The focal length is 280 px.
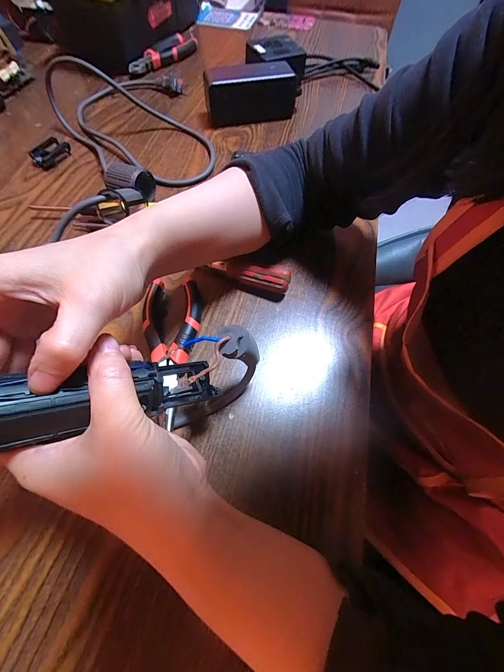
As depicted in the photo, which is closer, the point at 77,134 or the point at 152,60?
the point at 77,134

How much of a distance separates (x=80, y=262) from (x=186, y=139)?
0.368m

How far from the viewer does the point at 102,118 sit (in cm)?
43.0

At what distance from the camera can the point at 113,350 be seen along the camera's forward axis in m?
0.148

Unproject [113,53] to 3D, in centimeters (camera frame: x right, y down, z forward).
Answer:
(-27.1, -55.4, 55.6)

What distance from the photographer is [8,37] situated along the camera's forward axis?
0.436 meters

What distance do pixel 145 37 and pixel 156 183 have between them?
40.8cm

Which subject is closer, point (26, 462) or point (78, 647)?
point (26, 462)

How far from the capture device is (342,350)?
10.51 inches

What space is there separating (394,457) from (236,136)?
1.649 feet

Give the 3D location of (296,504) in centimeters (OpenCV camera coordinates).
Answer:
(3.3, 12.3, 20.7)

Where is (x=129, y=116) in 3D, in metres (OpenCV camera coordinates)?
(-0.186, -0.334, 0.432)

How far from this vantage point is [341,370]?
257 millimetres

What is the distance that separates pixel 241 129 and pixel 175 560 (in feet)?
1.671

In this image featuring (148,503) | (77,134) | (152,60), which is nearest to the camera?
(148,503)

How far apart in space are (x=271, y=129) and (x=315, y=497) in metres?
0.487

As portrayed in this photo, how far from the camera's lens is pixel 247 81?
15.19 inches

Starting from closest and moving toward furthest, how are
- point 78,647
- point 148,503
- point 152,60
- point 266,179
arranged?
point 148,503, point 78,647, point 266,179, point 152,60

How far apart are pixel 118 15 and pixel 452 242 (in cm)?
62.0

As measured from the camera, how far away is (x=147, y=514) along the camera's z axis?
0.126m

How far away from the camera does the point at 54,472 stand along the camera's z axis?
128 mm

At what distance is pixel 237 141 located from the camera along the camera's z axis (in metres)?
0.417

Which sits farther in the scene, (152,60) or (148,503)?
(152,60)
